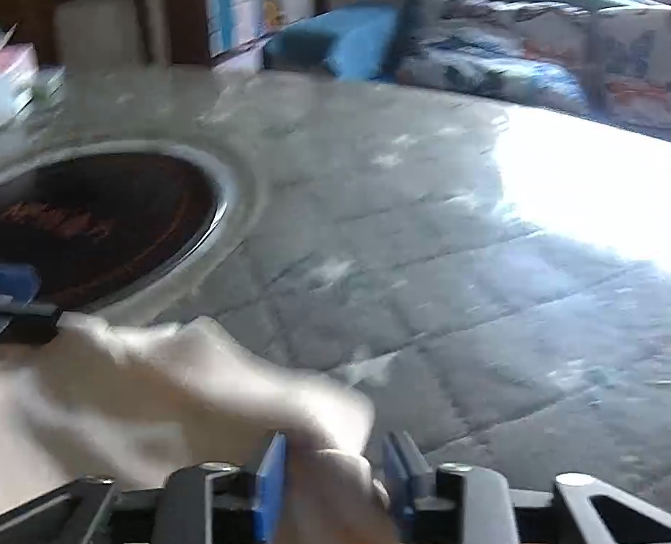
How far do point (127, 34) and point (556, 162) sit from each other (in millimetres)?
2536

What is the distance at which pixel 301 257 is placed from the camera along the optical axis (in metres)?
0.291

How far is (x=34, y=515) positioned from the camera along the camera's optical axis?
0.069 metres

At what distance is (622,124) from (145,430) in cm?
170.4

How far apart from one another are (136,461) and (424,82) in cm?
159.8

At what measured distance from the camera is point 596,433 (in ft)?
0.630

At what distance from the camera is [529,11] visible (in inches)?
62.65

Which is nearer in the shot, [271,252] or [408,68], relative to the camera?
[271,252]

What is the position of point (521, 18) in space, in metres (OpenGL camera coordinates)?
(0.611, 0.853, -1.599)

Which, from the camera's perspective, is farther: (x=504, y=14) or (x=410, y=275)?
(x=504, y=14)

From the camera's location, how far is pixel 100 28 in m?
2.320

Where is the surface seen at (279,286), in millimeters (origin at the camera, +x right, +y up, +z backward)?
(-28, -7, -270)

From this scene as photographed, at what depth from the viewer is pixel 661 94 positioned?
4.835ft

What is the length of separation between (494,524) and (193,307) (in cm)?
20.7

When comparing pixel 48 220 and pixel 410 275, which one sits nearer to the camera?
pixel 410 275

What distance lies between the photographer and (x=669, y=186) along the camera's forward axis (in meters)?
0.379

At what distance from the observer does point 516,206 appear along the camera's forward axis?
339mm

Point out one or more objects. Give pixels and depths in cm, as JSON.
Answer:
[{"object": "cream garment", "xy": [158, 384], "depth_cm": 17.2}, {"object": "round black cooktop", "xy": [92, 230], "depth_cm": 32.8}]
